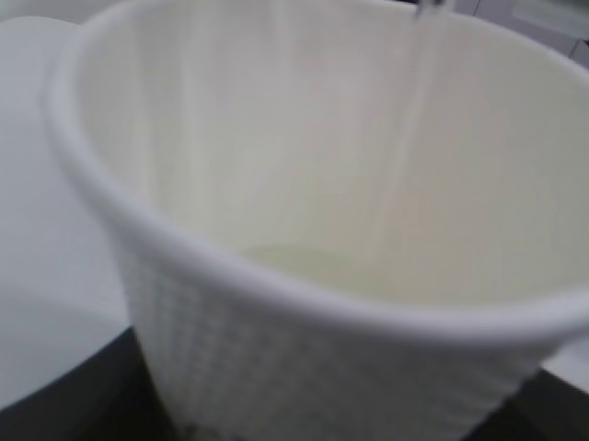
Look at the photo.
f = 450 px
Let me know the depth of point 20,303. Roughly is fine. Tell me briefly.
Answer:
Point 20,303 is at a depth of 0.22m.
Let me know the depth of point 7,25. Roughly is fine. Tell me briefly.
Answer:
Point 7,25 is at a depth of 0.49m.
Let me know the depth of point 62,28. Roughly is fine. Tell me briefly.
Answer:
Point 62,28 is at a depth of 0.52m.
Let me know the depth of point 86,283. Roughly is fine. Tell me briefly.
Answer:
Point 86,283 is at a depth of 0.24m.
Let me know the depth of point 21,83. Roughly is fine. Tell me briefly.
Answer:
Point 21,83 is at a depth of 0.40m.
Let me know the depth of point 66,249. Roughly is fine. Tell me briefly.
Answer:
Point 66,249 is at a depth of 0.26m.
